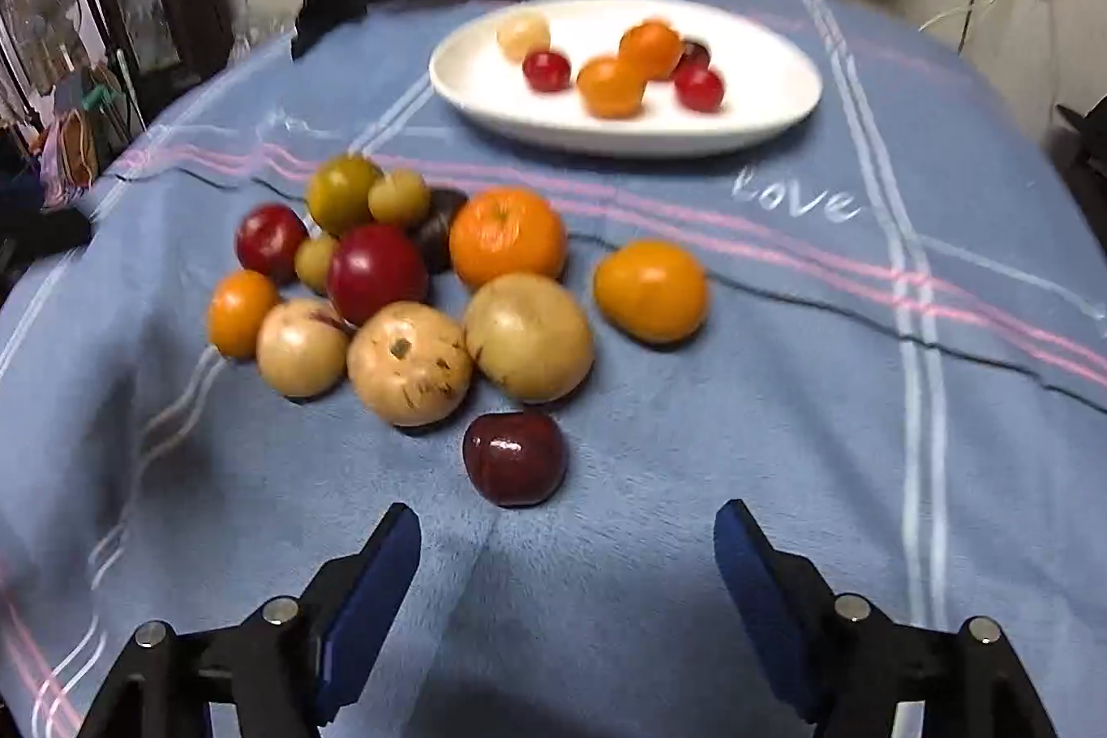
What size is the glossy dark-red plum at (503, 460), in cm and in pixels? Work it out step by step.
Actual size ≈ 3.2 cm
Edge pixels: (465, 465), (568, 454)
Size in pixels = √((568 − 465)² + (465 − 454)²) = 104 px
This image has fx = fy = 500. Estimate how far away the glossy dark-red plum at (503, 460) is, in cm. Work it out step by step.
Depth = focal length × actual size / size in pixels = 500 × 3.2 / 104 = 15.4 cm
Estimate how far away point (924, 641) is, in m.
0.063
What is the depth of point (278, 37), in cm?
45.6
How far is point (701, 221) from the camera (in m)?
0.218
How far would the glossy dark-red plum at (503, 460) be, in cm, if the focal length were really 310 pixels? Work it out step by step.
Depth = focal length × actual size / size in pixels = 310 × 3.2 / 104 = 9.5 cm
